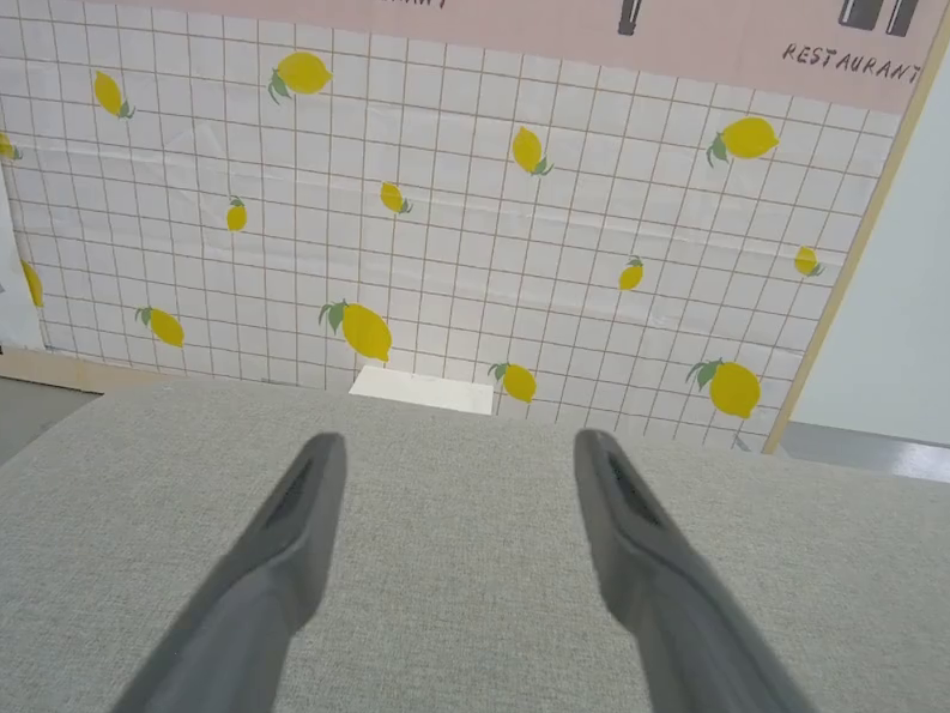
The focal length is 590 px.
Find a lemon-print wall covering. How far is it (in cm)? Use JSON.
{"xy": [548, 228], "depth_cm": 84.6}
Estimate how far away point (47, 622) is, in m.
0.248
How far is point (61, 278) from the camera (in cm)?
97.5
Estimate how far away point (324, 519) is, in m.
0.096
